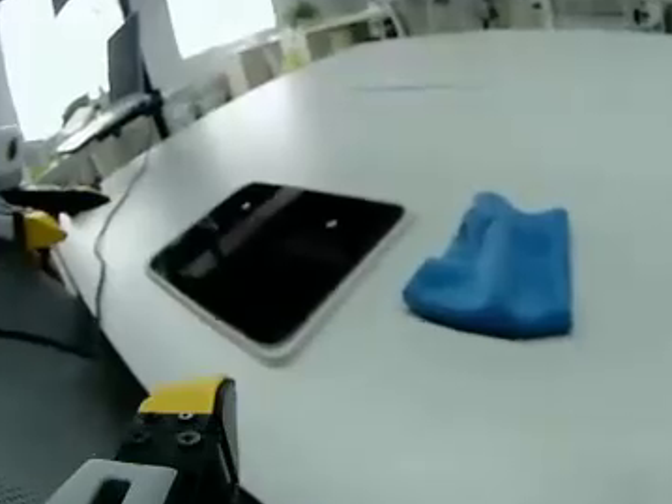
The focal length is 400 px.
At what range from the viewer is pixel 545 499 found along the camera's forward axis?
0.121m

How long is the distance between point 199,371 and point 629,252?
293 mm

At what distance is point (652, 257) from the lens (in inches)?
7.41

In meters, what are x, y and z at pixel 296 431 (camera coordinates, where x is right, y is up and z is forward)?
(-0.025, -0.093, 0.191)

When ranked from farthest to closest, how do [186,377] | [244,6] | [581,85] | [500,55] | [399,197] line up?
[244,6], [500,55], [581,85], [399,197], [186,377]

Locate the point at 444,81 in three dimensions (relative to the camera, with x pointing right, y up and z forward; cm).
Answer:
(17.5, 29.0, 60.7)

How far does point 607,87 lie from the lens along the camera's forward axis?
1.387 ft

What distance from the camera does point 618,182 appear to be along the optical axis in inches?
10.05

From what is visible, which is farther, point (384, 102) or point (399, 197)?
point (384, 102)

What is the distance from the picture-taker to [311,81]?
35.55 inches

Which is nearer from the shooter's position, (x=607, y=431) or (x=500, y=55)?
(x=607, y=431)

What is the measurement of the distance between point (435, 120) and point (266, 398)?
390mm

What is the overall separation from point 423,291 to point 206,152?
547 mm

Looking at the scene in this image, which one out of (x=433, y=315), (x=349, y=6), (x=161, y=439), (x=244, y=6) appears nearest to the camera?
(x=161, y=439)

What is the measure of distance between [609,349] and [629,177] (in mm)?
184

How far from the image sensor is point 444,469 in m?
0.150

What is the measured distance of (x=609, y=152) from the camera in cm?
29.3

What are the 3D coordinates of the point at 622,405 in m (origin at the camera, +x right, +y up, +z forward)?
(0.123, -0.076, 0.135)

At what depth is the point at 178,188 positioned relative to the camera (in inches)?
21.64

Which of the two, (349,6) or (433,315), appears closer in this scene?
(433,315)

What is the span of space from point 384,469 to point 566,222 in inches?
7.54

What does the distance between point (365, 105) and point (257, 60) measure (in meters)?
4.424

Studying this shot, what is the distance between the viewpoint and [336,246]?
0.985 ft
